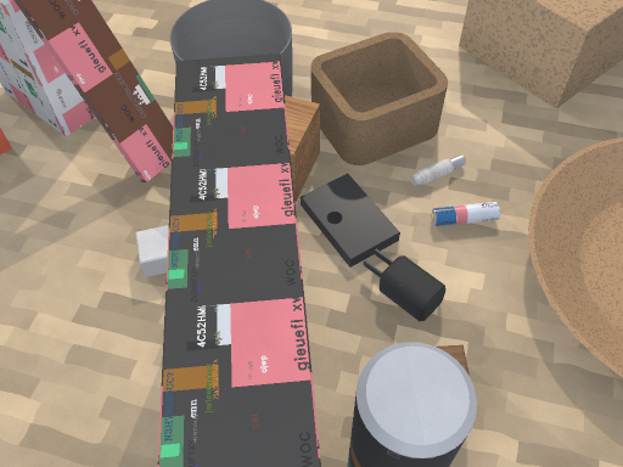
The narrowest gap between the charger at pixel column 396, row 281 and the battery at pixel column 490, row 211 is 5cm.
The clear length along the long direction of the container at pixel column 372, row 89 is 8cm.
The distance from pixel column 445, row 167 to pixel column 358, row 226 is 9cm.
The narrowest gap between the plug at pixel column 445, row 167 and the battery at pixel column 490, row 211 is 3cm.
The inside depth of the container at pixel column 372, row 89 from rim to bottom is 4cm.
